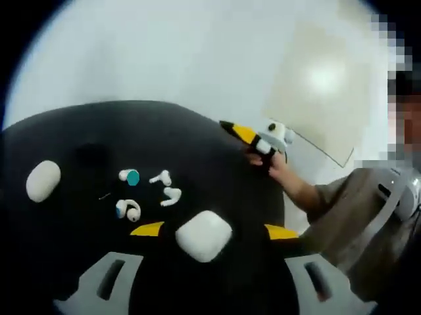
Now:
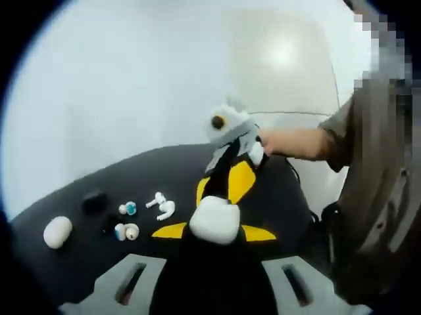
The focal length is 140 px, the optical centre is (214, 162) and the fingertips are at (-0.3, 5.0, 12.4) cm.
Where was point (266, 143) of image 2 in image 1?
[275, 166]
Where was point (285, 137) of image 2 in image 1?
[290, 175]
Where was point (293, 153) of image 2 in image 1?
[288, 191]
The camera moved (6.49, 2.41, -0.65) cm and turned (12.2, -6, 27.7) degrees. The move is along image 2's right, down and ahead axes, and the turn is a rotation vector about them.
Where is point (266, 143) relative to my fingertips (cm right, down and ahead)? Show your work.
Match in image 1: (275, 166)
Lens distortion: too large to triangulate
Estimated depth ≈ 26.8 cm
Right of the camera ≈ 10.5 cm
Down from the camera ≈ -3.8 cm
Offset = (right, down, depth) − fingertips = (10.5, -3.8, 26.8) − (-0.3, 5.0, 12.4) = (10.8, -8.8, 14.4) cm
Between the fingers? no
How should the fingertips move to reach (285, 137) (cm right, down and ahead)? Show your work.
Match in image 1: (290, 175)
Lens distortion: too large to triangulate
Estimated depth ≈ 27.2 cm
Right of the camera ≈ 15.4 cm
Down from the camera ≈ -5.4 cm
Offset = (right, down, depth) − fingertips = (15.4, -5.4, 27.2) − (-0.3, 5.0, 12.4) = (15.7, -10.4, 14.8) cm
Between the fingers? no
